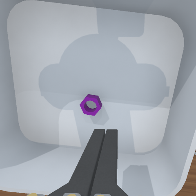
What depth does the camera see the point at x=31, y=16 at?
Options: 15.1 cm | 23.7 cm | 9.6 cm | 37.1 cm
15.1 cm
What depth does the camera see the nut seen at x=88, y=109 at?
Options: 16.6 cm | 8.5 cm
16.6 cm
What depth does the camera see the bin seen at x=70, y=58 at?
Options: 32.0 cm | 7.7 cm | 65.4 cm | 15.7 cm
15.7 cm
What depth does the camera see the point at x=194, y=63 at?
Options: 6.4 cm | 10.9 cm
10.9 cm
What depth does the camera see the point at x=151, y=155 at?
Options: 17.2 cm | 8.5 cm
17.2 cm
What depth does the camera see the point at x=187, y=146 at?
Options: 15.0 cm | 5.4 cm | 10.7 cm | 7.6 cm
10.7 cm
